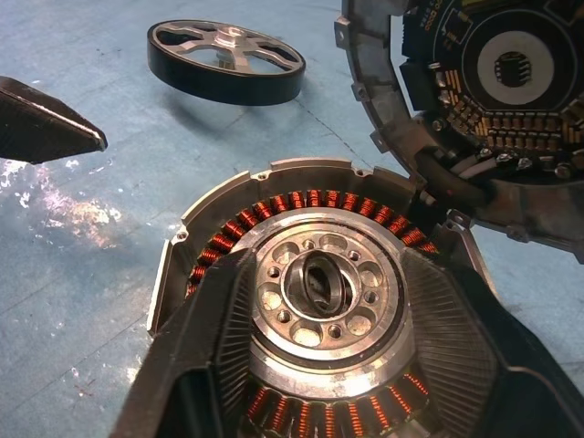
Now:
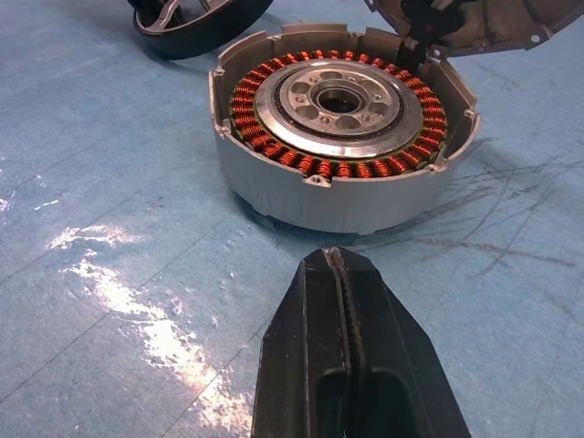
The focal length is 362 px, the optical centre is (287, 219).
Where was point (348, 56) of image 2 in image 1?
[348, 202]
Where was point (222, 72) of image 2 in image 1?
[185, 232]
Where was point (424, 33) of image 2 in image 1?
[444, 194]
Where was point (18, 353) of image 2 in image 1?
out of view
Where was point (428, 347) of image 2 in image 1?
on the gripper
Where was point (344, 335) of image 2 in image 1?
on the gripper
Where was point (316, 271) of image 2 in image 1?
on the gripper
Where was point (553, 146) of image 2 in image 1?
out of view
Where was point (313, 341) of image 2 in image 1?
on the gripper
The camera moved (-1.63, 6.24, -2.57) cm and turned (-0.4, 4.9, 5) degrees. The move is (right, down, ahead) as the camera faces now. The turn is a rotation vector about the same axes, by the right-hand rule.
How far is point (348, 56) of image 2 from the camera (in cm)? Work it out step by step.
In image 1: (348, 202)
Lens distortion: small
Corrected for the turn = (348, 202) rotated by (0.4, -4.9, -5) degrees = (315, 196)
Parallax in y = 196 - 56 = 140 px
Pixels from centre = 196 - 219 = -23 px
Depth = (focal length · move down - pixels from centre · move ahead) / parallax = (362 · 6.24 - (-23) · (-2.57)) / 140 = (2258.88 - 59.11) / 140 = 2199.77 / 140 = 15.7 cm
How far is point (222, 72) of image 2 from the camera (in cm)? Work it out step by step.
In image 1: (185, 232)
Lens distortion: small
Corrected for the turn = (185, 232) rotated by (0.4, -4.9, -5) degrees = (152, 240)
Parallax in y = 240 - 72 = 168 px
Pixels from centre = 240 - 219 = 21 px
Depth = (focal length · move down - pixels from centre · move ahead) / parallax = (362 · 6.24 - 21 · (-2.57)) / 168 = (2258.88 - (-53.97)) / 168 = 2312.85 / 168 = 13.8 cm
